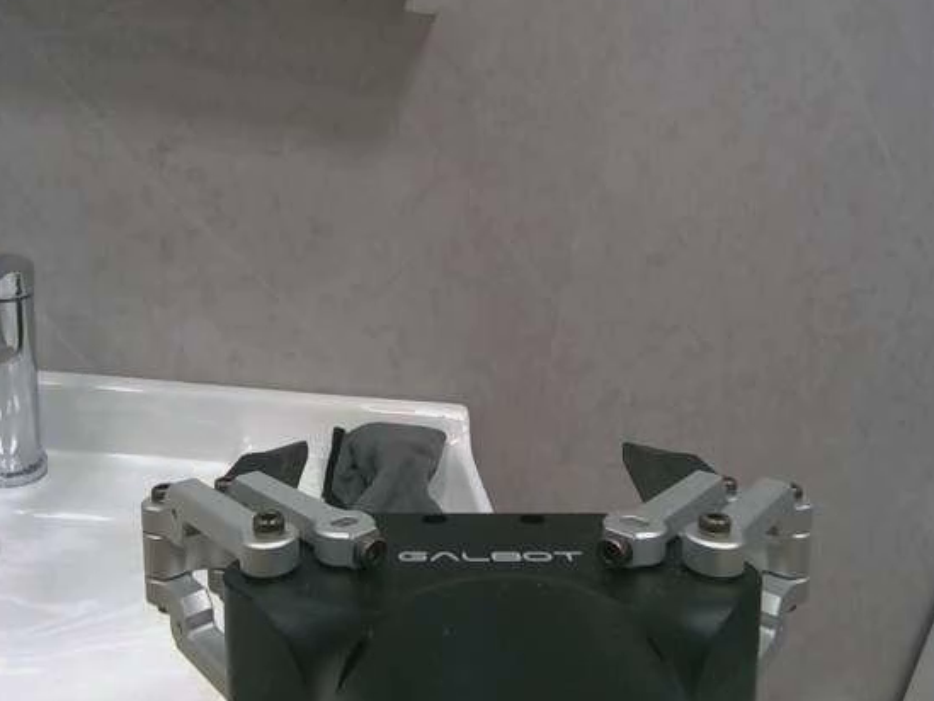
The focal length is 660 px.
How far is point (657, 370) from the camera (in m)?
0.713
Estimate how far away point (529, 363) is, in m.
0.688
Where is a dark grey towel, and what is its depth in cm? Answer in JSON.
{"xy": [383, 463], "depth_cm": 56.6}
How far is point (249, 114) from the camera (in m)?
0.578
